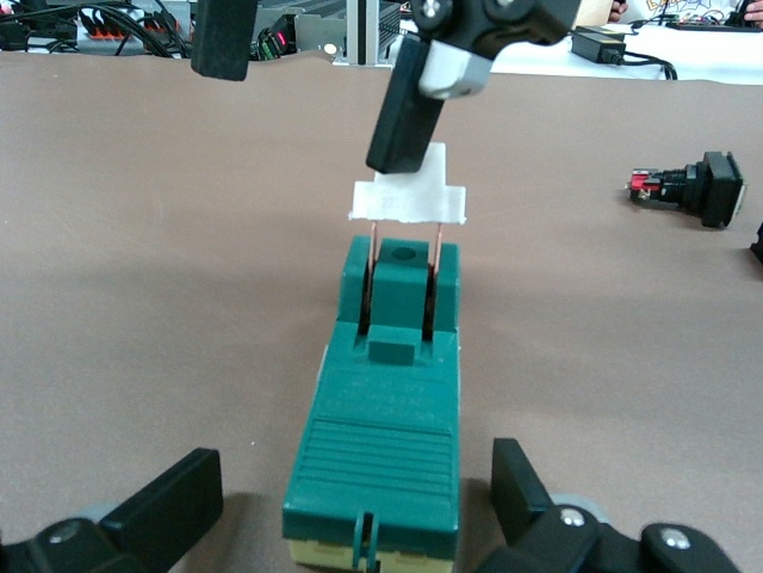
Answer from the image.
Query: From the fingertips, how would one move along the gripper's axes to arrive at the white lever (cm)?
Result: The move that takes the tool tip to the white lever, in its own frame, is 1.9 centimetres to the right, 9.5 centimetres up and 0.8 centimetres forward.
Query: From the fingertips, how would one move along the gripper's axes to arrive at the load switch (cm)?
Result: The move that takes the tool tip to the load switch, in its own frame, is 0.9 centimetres to the right, 3.1 centimetres up and 2.7 centimetres back.
